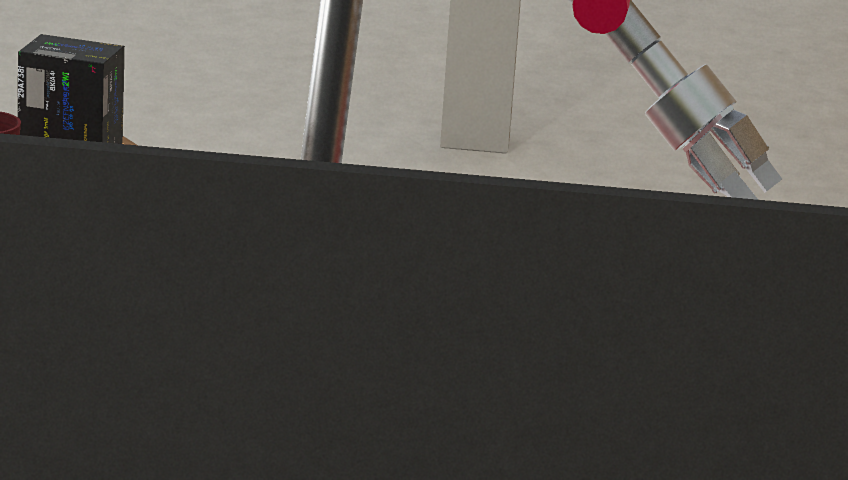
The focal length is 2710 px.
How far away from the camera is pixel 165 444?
2402mm

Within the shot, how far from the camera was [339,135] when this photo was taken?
2.88m

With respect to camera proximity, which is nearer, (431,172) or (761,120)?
(431,172)

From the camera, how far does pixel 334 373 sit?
236.3cm

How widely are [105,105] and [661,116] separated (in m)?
0.60

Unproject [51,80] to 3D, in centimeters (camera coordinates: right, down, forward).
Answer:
(-40.2, -17.2, 292.5)

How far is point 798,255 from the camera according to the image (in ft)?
7.50

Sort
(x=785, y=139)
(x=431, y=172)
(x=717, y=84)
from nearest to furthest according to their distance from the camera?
(x=431, y=172)
(x=717, y=84)
(x=785, y=139)

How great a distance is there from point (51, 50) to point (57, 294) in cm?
63.4

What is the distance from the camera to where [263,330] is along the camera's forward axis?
7.720 feet

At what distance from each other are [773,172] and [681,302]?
52.0 centimetres

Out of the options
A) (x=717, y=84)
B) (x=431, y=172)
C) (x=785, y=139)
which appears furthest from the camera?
(x=785, y=139)

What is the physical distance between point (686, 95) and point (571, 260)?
1.792 feet

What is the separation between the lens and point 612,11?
2826 millimetres

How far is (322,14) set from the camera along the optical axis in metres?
2.83

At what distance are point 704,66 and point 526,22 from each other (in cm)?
394.9

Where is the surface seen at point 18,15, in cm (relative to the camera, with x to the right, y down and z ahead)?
(-98.2, -54.3, 655.3)

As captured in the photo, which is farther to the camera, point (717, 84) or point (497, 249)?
point (717, 84)

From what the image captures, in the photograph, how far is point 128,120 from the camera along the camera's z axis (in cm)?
592.2

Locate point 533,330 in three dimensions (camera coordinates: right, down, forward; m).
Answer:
(0.094, 0.078, 2.333)

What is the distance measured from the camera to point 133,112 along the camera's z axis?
5.97 metres

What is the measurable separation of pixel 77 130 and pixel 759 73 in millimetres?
3763

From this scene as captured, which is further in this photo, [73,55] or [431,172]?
[73,55]
